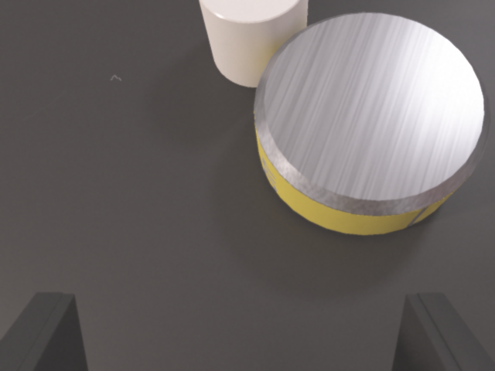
- Guess how far the cylinder at pixel (x=250, y=33) is from the lens. [cm] Answer in a sentence.
- The cylinder at pixel (x=250, y=33) sits about 17.2 cm away.
- Which ways, and how much each, should the gripper shift so its fingertips land on the can at pixel (x=370, y=121) (cm)? Answer in a sentence.
- Shift 4.5 cm right, 2.4 cm up and 8.0 cm forward.
- How far is it from the fingertips to point (x=11, y=6) (cm)? Tell me briefly.
- 22.8 cm in a straight line.
